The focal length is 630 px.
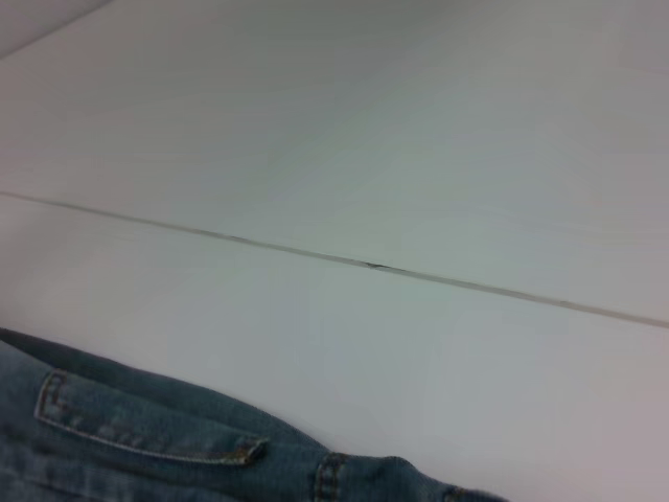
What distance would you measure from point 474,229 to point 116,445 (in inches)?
9.91

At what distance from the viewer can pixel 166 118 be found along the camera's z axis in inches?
25.49

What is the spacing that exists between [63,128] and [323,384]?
481 millimetres

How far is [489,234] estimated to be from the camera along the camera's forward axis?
414mm

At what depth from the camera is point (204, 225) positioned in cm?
47.9

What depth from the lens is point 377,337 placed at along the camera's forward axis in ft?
1.176

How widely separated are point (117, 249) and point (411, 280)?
22.5cm

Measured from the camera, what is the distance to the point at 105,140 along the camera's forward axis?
630mm

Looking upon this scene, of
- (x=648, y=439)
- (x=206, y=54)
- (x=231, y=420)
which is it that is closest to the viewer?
(x=648, y=439)

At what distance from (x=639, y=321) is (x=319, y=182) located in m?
0.257

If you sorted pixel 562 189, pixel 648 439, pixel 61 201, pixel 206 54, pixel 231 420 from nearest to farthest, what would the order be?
1. pixel 648 439
2. pixel 231 420
3. pixel 562 189
4. pixel 61 201
5. pixel 206 54

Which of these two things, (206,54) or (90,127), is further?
(206,54)

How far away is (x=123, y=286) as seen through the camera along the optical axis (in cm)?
43.6

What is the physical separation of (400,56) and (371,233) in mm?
311

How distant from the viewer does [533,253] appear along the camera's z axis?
0.393 metres

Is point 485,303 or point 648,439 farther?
point 485,303

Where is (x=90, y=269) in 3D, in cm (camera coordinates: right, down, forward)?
(-18.0, 1.2, 45.9)

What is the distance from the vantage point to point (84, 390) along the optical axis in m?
0.343

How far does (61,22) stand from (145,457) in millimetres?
838

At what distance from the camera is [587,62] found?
0.592 metres

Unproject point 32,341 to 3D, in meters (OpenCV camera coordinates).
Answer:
(-0.191, 0.055, 0.398)

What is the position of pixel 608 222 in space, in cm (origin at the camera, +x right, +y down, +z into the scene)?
(17.1, -1.9, 40.6)

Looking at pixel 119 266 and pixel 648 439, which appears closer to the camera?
pixel 648 439
